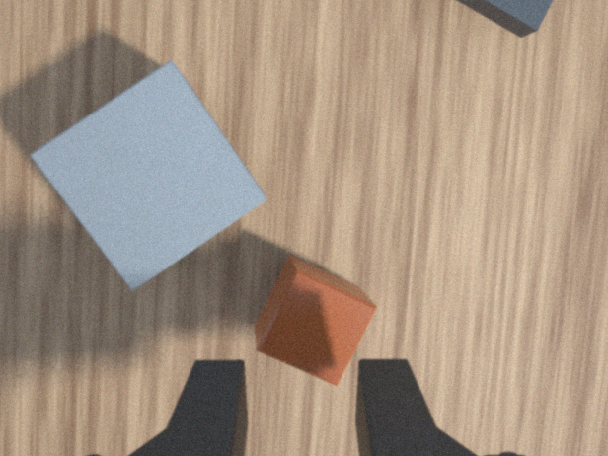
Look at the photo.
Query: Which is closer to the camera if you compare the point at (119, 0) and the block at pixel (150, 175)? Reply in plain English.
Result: The closer one is the block at pixel (150, 175).
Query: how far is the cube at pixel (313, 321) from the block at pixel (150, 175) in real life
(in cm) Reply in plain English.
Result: Around 5.0 cm.
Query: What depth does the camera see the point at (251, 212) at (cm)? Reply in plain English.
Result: I'd estimate 14.9 cm.
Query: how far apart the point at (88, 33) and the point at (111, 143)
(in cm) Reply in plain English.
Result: Approximately 4.5 cm.
